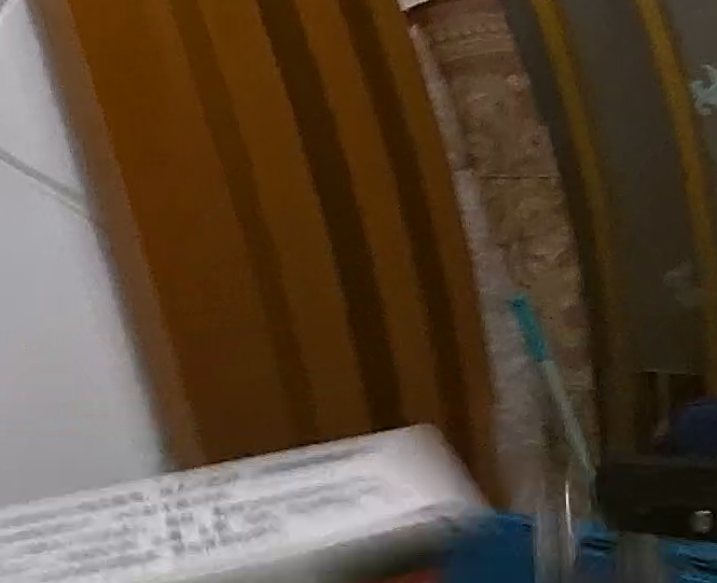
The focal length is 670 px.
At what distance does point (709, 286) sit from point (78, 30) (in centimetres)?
107.9

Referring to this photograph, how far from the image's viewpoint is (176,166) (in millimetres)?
639

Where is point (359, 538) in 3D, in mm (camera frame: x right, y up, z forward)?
(1, -39, 100)

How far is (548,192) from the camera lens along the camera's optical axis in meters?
1.096

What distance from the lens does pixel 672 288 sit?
47.79 inches

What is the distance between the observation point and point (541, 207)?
1089mm

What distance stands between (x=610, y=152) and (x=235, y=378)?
92.8 cm

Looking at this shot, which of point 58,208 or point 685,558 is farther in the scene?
point 58,208

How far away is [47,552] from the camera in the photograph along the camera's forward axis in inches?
3.64

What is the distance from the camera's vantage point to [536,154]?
3.549 feet

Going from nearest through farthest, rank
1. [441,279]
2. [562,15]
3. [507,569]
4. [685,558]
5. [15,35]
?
[685,558] → [507,569] → [15,35] → [441,279] → [562,15]

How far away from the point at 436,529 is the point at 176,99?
622 mm

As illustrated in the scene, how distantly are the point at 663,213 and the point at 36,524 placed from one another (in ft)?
4.222

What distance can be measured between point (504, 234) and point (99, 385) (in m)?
0.688

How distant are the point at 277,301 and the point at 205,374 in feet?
0.356

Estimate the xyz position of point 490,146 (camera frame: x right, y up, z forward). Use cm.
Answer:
(22.3, 24.4, 106.5)

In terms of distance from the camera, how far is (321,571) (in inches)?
3.84

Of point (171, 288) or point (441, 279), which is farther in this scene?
point (441, 279)

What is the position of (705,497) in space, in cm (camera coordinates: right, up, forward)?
(8.0, -3.8, 12.9)

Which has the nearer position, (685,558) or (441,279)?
(685,558)

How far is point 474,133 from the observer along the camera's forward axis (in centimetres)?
106.4

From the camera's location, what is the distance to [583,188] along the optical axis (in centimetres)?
124.2

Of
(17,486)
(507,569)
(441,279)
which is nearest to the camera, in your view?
(507,569)
